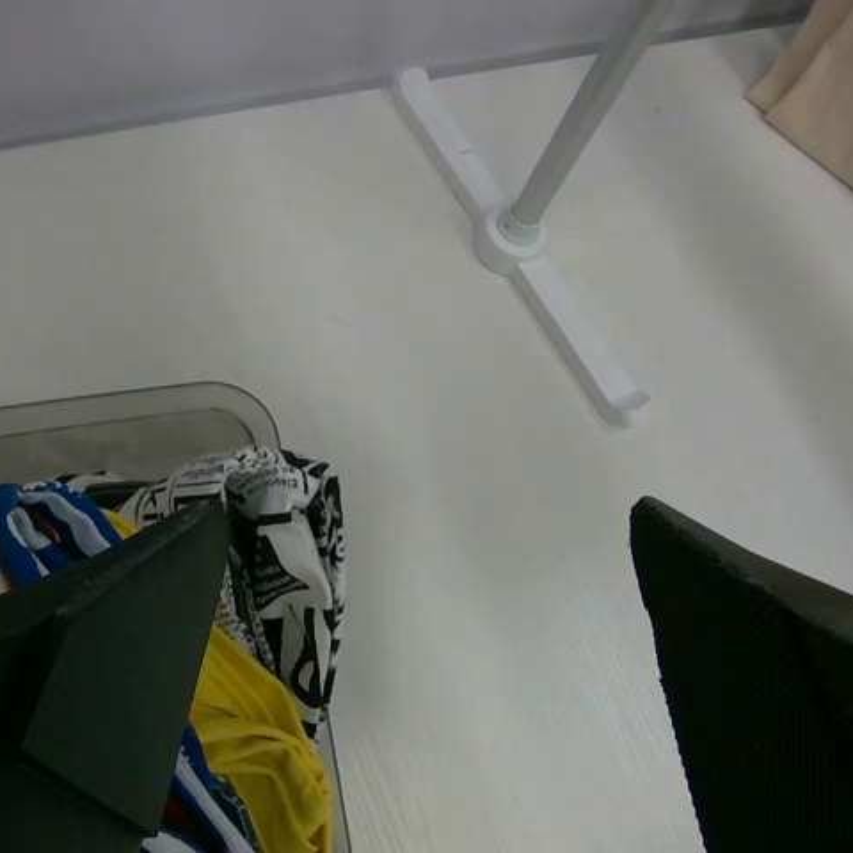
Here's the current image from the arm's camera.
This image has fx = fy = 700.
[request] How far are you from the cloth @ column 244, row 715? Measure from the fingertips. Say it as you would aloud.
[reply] Twenty-four centimetres
